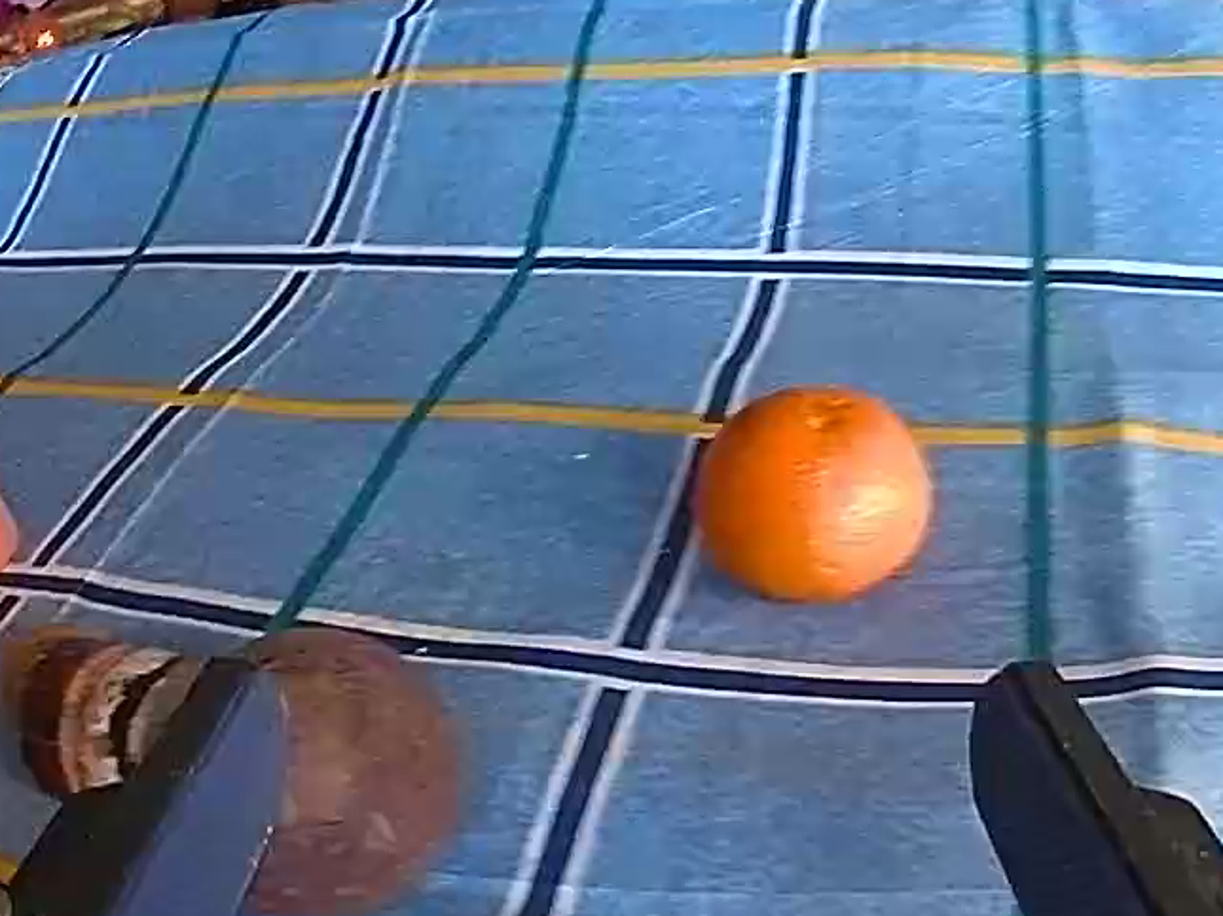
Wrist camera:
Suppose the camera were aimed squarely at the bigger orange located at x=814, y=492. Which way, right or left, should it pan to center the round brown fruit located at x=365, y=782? Left.
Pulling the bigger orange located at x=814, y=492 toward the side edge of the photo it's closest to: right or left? Right.
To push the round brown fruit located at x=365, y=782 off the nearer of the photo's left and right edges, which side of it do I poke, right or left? Right.
